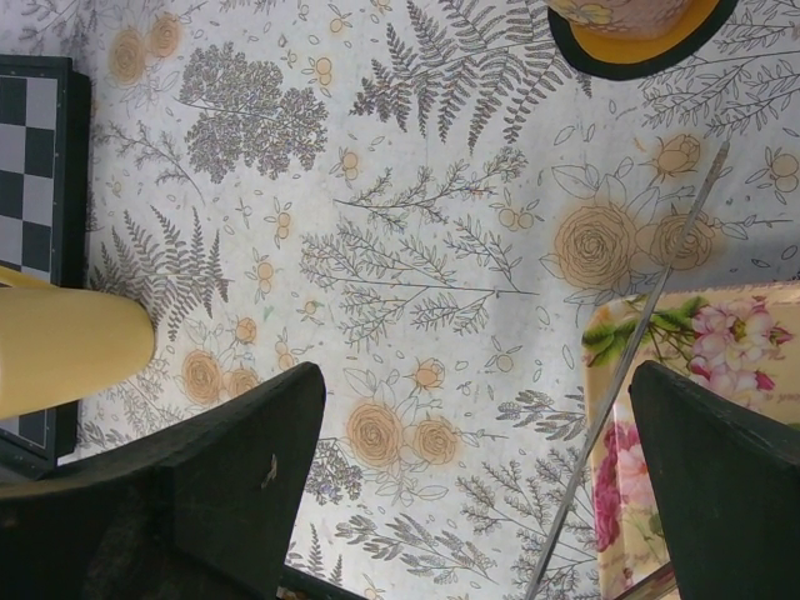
Q1. Suppose a sheet of paper hides the photo's right half. Would most of the yellow mug be hidden?
A1. no

Q2. Suppose a grasp at the current spot misses the yellow mug. Seen from the camera, which side of the empty grasp is the yellow mug on, right or left?
A2. left

